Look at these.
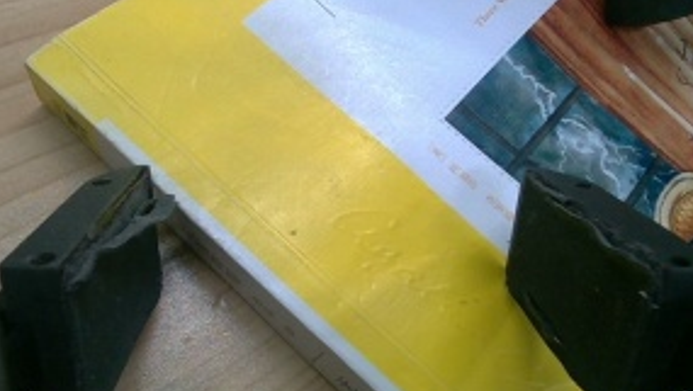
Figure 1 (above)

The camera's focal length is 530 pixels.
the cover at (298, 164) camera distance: 104 millimeters.
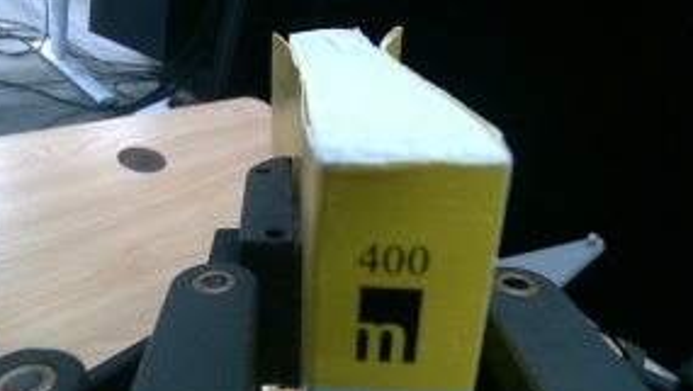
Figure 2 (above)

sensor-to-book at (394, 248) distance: 58 millimeters.
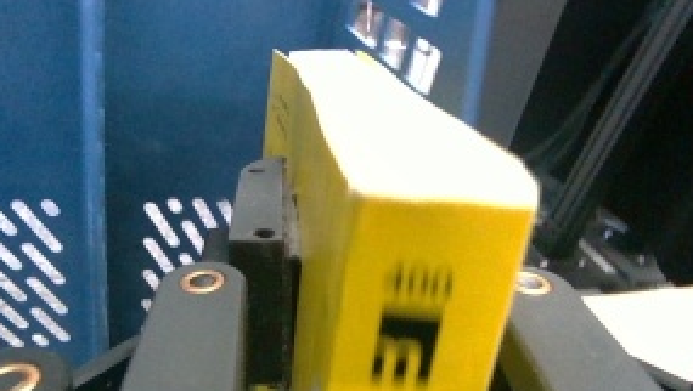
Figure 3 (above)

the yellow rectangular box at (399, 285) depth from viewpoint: 60 millimeters.
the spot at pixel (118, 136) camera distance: 198 millimeters.
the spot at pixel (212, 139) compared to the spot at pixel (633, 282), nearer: The spot at pixel (212, 139).
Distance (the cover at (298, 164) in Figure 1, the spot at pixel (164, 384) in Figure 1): 48 millimeters.
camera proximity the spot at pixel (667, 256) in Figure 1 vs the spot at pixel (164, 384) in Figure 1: The spot at pixel (667, 256) in Figure 1.
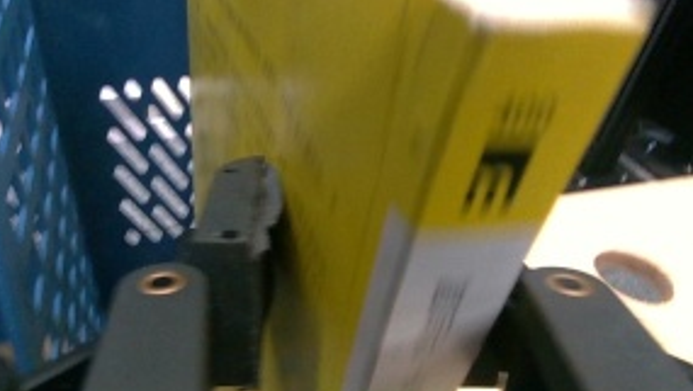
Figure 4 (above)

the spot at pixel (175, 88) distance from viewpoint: 215 millimeters.
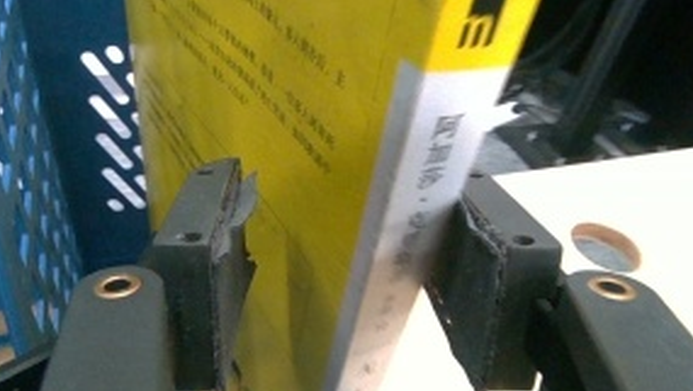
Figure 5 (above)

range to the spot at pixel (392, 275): 88 millimeters.
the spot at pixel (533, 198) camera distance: 402 millimeters.
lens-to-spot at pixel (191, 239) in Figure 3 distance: 237 millimeters.
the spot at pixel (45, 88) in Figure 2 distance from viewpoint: 1740 millimeters.
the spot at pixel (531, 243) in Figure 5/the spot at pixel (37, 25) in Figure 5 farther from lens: The spot at pixel (37, 25) in Figure 5.
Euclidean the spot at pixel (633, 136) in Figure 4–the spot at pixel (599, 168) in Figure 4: 126 millimeters.
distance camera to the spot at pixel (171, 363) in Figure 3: 58 millimeters.
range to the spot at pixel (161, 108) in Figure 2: 1899 millimeters.
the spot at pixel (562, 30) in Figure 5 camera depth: 1659 millimeters.
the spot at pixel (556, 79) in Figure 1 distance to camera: 130 millimeters.
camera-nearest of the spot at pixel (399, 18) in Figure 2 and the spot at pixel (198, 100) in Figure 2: The spot at pixel (399, 18) in Figure 2.
